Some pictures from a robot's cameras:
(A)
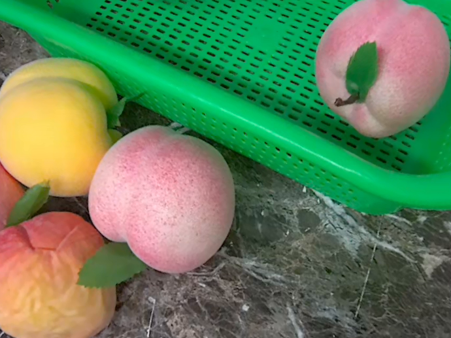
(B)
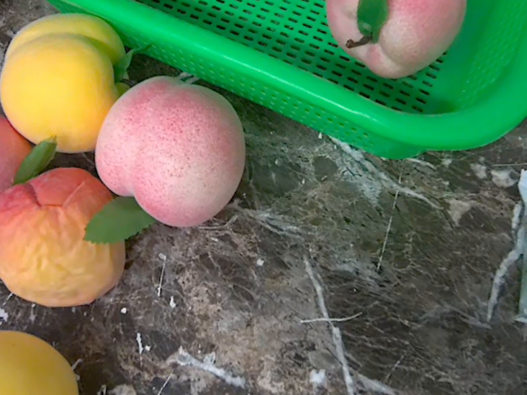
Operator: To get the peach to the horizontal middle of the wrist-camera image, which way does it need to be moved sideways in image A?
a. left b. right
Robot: a
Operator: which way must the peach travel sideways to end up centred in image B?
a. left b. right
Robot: b
